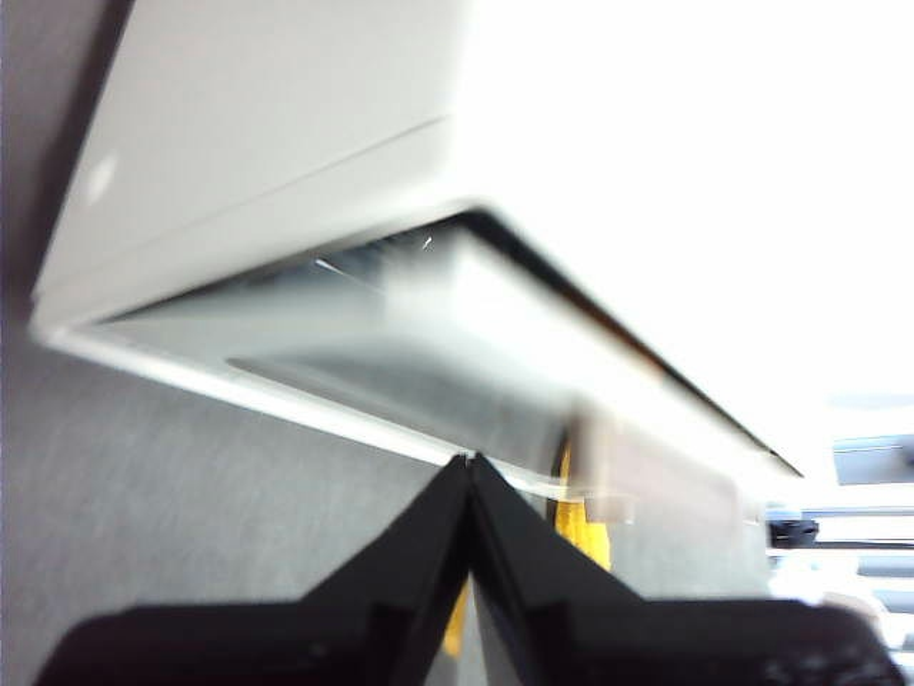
Estimate the vertical offset, in the gripper's frame, from the end-effector axis to the oven near (x=287, y=129). In cm, please. No need to be exact. Count down as positive.
Answer: -6
please estimate depth for the oven near (x=287, y=129)
In cm, please. No need to be exact.
Answer: 15
Is the gripper currently to the right of the oven near (x=287, y=129), so that it must move left? (Y/N)
Answer: Y
